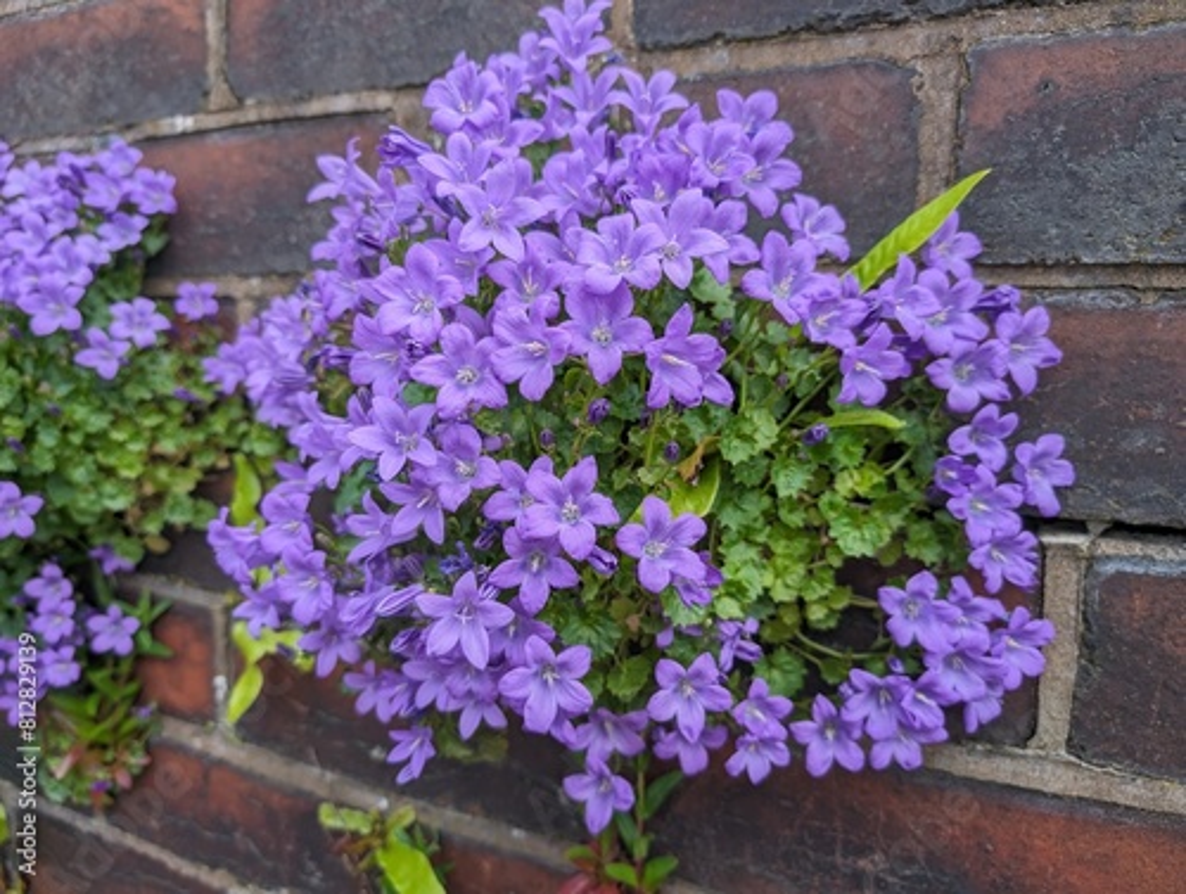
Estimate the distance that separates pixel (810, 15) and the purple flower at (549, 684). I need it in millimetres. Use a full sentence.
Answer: Measured in 3D, the distance from pixel (810, 15) to the purple flower at (549, 684) is 244 mm.
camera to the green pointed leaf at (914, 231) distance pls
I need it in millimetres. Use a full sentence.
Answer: The distance between the lens and the green pointed leaf at (914, 231) is 513 mm.
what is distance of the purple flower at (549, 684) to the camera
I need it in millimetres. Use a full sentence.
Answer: The photo places the purple flower at (549, 684) at a depth of 479 mm.
